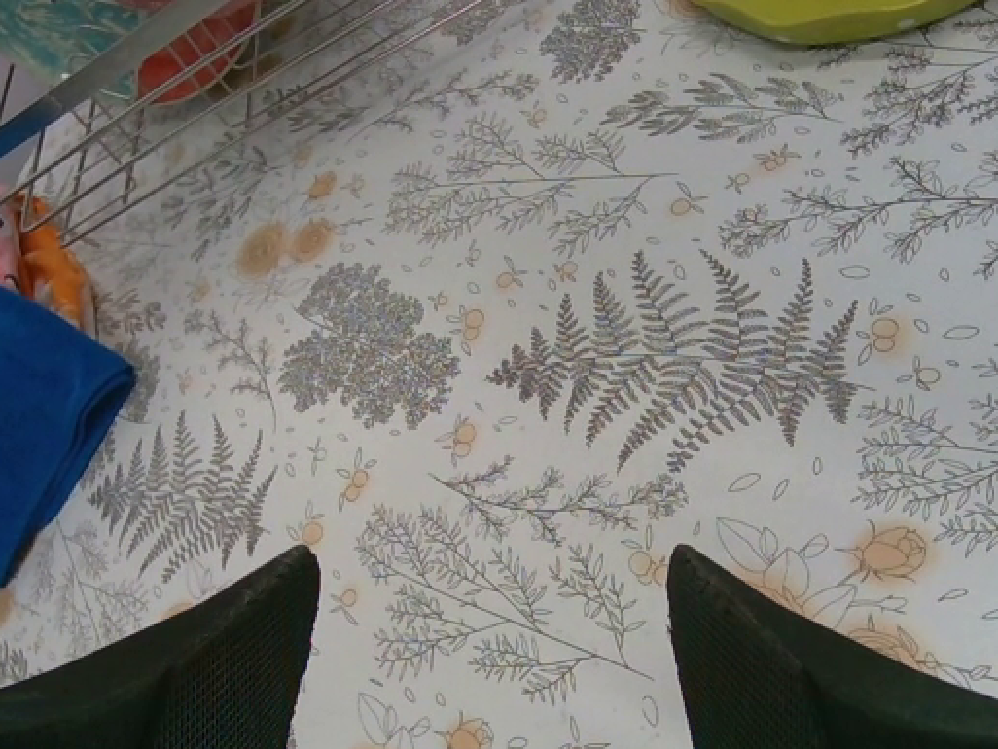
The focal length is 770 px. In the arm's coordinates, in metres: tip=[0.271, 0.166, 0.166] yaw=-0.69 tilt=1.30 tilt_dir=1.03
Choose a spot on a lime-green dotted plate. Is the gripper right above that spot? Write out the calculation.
Lime-green dotted plate: at (796, 26)
Where the gripper would land: (694, 663)
Gap right in the image ~ 0.075 m
Gap up in the image ~ 0.252 m
Image right, in the arm's axes = (cos(yaw), sin(yaw)) = (cos(-0.69), sin(-0.69)) = (0.771, -0.637)
Image up, in the arm's axes = (-sin(yaw), cos(yaw)) = (0.637, 0.771)
Move = gap right * image right + gap up * image up = 0.075 * (0.771, -0.637) + 0.252 * (0.637, 0.771) = (0.218, 0.147) m
Target = tip + move = (0.271, 0.166) + (0.218, 0.147) = (0.489, 0.313) m
Distance to move = sqrt(0.218**2 + 0.147**2) = 0.263 m
Lined up (within 0.02 m)? 0.263 >= 0.02, so no
